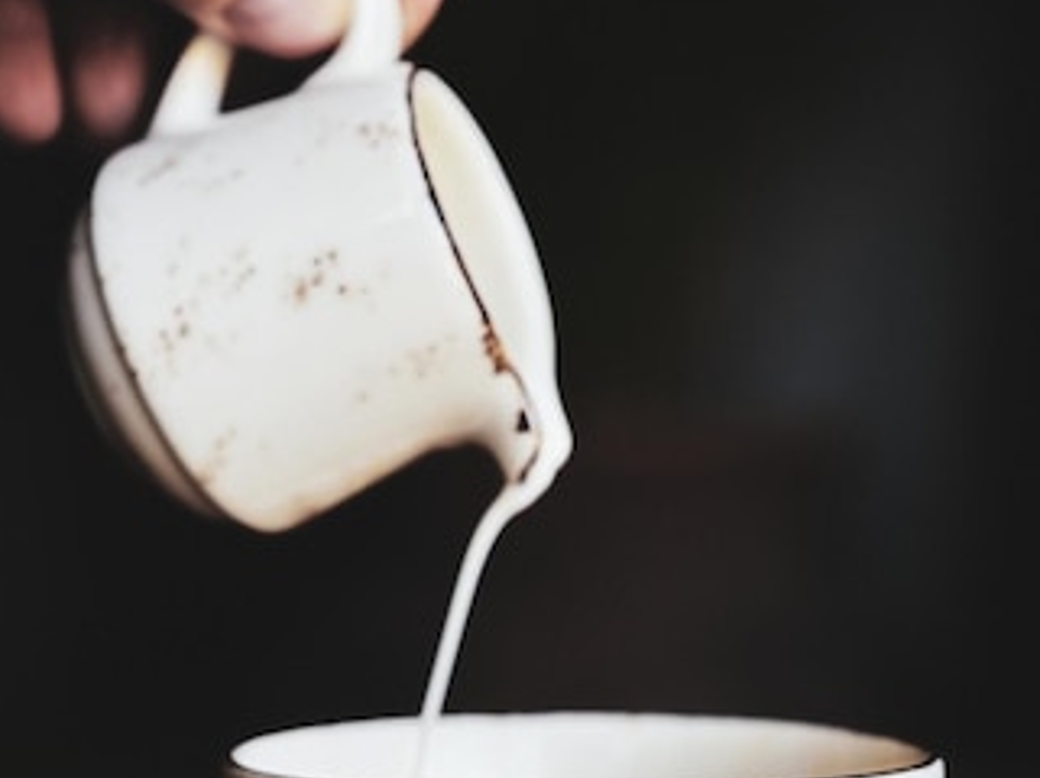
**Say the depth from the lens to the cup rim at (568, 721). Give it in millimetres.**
It's roughly 553 millimetres from the lens.

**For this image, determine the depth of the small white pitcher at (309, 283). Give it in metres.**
Its depth is about 0.526 metres.

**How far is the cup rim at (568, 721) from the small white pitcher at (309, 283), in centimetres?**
Somewhere around 7.7 centimetres.

